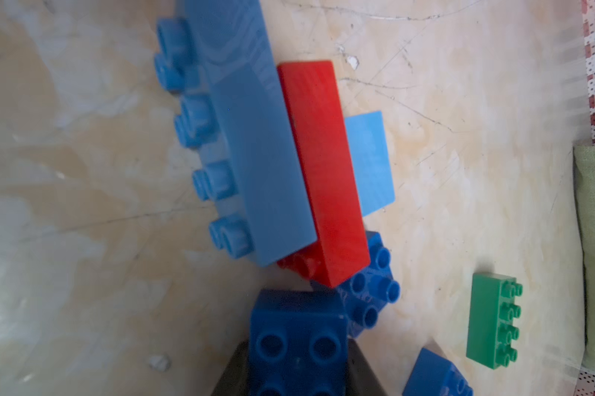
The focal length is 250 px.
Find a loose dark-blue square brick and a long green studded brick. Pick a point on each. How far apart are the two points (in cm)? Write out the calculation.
Loose dark-blue square brick: pixel (433, 385), depth: about 14.8 cm
Long green studded brick: pixel (493, 320), depth: about 18.7 cm
Offset across the image: about 7.0 cm
Depth offset = 18.7 - 14.8 = 3.9 cm
Total distance = sqrt(offset across the image^2 + depth offset^2) = sqrt(7.0^2 + 3.9^2) = 8.0 cm
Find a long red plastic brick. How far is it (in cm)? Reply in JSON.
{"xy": [320, 162], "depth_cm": 7.7}
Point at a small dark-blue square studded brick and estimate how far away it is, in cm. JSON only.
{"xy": [298, 320], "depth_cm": 7.9}
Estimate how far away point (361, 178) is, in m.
0.087
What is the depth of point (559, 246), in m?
0.331
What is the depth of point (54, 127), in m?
0.067
